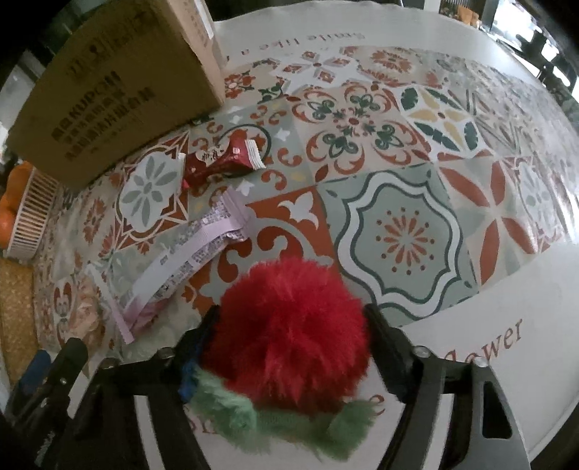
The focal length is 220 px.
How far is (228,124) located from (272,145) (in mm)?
52

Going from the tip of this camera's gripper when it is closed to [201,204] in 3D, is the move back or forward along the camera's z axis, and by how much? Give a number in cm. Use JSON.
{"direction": "forward", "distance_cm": 2.0}

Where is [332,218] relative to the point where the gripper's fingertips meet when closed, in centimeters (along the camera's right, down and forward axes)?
(2.3, -5.5, 0.5)

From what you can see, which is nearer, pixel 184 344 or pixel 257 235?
pixel 184 344

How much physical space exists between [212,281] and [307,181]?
0.293 ft

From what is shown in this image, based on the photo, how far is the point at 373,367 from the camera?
0.112 m

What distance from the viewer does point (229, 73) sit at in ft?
0.616

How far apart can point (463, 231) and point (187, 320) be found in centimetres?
19.7

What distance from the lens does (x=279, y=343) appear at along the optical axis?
6.8 cm

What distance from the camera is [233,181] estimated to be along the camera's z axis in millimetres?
149

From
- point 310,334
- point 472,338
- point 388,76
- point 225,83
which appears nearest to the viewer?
point 310,334

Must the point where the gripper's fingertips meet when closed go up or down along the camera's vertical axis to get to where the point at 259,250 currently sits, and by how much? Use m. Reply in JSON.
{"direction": "up", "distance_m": 0.036}

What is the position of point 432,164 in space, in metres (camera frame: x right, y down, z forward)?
(0.104, -0.062, 0.133)

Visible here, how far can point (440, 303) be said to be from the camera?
0.371 feet

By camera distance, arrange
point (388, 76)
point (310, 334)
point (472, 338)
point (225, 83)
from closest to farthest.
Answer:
1. point (310, 334)
2. point (472, 338)
3. point (388, 76)
4. point (225, 83)

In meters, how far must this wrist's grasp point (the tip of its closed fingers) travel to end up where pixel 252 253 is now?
0.043

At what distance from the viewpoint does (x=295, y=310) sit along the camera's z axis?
73mm

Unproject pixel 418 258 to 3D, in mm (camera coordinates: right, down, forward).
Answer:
(77, 6, 121)

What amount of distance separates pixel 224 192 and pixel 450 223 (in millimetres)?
158

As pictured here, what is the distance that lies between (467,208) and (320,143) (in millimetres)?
118

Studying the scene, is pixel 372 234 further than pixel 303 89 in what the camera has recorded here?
No

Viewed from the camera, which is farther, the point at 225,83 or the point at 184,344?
the point at 225,83

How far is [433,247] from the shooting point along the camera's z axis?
0.398 ft

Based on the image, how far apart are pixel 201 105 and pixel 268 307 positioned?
182mm

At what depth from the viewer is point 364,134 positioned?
0.145 metres

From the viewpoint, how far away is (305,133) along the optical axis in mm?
151

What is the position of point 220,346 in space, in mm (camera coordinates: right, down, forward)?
(-28, 39, 79)
